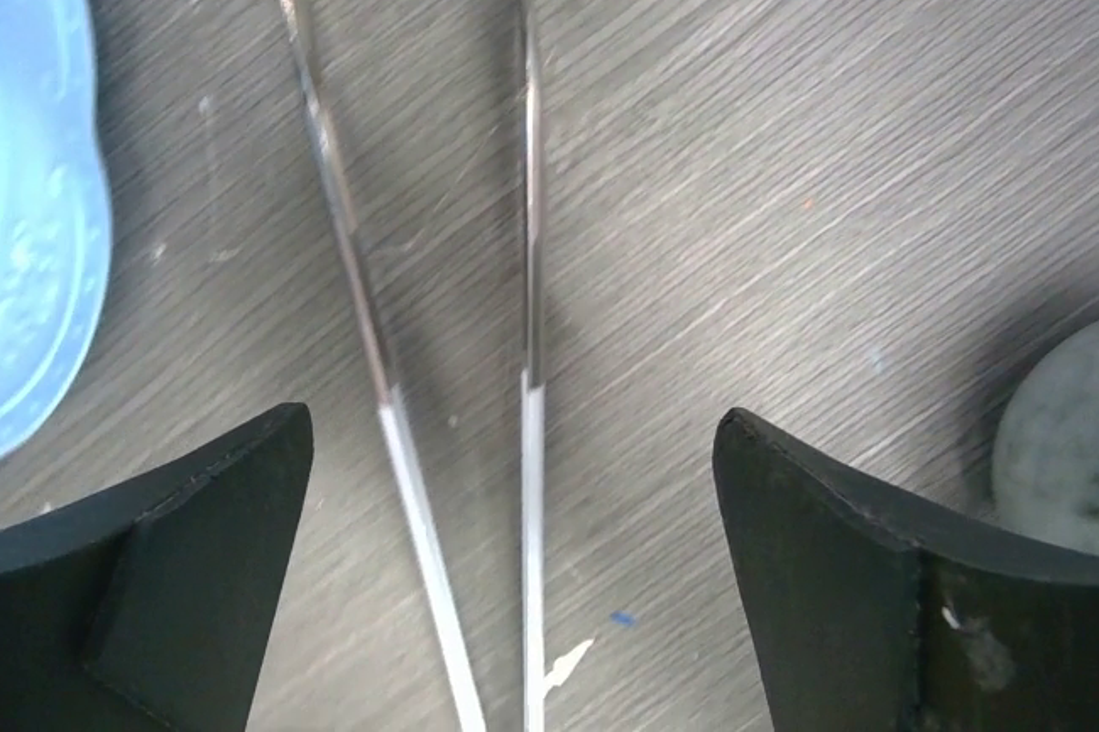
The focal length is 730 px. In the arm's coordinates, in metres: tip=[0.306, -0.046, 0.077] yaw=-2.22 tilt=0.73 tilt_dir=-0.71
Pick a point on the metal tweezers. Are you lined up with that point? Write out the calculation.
Metal tweezers: at (372, 344)
Where the gripper would land if it went straight down: (498, 363)
Gap right in the image ≈ -0.036 m
Gap up in the image ≈ 0.006 m
Image right, in the arm's axes = (cos(yaw), sin(yaw)) = (cos(-2.22), sin(-2.22)) = (-0.605, -0.797)
Image up, in the arm's axes = (-sin(yaw), cos(yaw)) = (0.797, -0.605)
Move = gap right × image right + gap up × image up = -0.036 × (-0.605, -0.797) + 0.006 × (0.797, -0.605) = (0.027, 0.025) m
New position = tip + move = (0.306, -0.046) + (0.027, 0.025) = (0.333, -0.021) m
Distance to move = √(0.027² + 0.025²) = 0.037 m
Lined up (within 0.02 m)? 0.037 ≥ 0.02, so no
